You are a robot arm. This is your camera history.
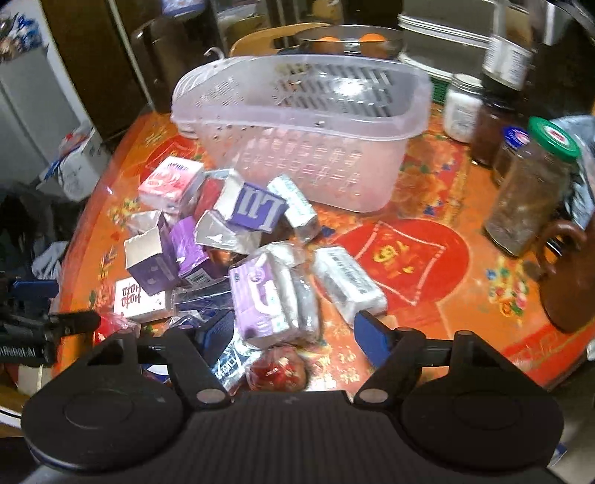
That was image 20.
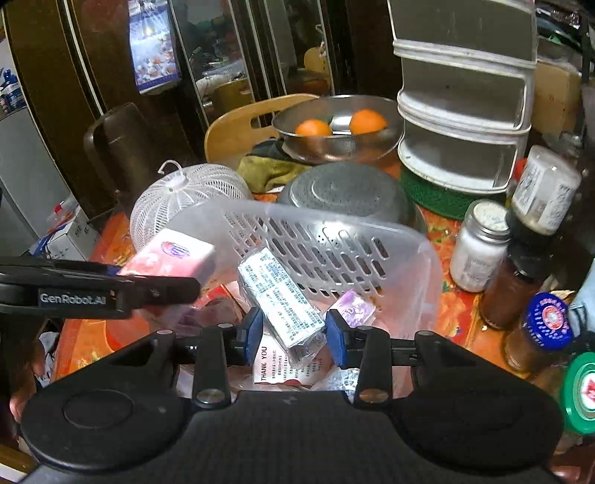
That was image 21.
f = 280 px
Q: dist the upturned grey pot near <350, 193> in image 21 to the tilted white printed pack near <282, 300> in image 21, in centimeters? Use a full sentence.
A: The distance separating the upturned grey pot near <350, 193> in image 21 and the tilted white printed pack near <282, 300> in image 21 is roughly 25.8 cm.
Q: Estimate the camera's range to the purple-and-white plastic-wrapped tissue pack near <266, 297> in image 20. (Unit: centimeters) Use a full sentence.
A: The camera sees the purple-and-white plastic-wrapped tissue pack near <266, 297> in image 20 at a depth of 19.1 cm.
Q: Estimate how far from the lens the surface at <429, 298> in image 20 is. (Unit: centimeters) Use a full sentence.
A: The surface at <429, 298> in image 20 is at a depth of 23.7 cm.
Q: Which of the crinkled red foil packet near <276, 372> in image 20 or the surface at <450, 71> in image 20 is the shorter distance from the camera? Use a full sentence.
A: Of the crinkled red foil packet near <276, 372> in image 20 and the surface at <450, 71> in image 20, the shallower in depth is the crinkled red foil packet near <276, 372> in image 20.
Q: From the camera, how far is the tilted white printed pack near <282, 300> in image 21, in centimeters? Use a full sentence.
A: Seen from the camera, the tilted white printed pack near <282, 300> in image 21 lies at a depth of 14.4 cm.
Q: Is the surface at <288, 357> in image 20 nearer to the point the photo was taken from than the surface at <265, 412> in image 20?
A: No
